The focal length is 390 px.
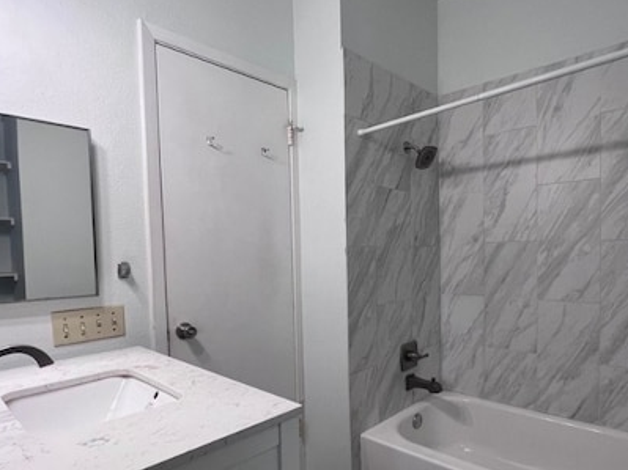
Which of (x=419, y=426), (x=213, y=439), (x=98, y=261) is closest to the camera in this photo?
(x=213, y=439)

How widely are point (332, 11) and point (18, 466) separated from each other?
1928mm

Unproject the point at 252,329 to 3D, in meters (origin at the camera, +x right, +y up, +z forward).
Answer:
(-0.25, -0.45, 1.85)

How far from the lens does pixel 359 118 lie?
1.92 metres

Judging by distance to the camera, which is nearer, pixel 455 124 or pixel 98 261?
pixel 98 261

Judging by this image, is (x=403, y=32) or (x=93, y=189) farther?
(x=403, y=32)

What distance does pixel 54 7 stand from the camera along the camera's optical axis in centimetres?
151

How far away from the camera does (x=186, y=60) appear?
175cm

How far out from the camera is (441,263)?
2.28 metres

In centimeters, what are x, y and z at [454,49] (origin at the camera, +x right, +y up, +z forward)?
(85, 108, 228)

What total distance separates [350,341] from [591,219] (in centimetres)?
129

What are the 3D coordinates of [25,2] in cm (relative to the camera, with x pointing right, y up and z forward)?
(-84, 70, 146)

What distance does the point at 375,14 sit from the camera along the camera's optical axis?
80.0 inches

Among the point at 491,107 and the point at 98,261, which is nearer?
the point at 98,261

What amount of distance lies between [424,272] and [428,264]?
2.6 inches

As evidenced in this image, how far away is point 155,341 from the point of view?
5.26 ft

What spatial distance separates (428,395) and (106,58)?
2.13 meters

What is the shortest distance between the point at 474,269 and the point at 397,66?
1184mm

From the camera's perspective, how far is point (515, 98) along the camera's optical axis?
1972 millimetres

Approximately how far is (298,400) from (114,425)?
1.29m

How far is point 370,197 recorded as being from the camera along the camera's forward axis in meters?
1.94

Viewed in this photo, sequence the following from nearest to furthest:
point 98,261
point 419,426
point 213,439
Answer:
point 213,439, point 98,261, point 419,426

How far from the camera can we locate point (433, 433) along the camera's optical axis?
6.60ft
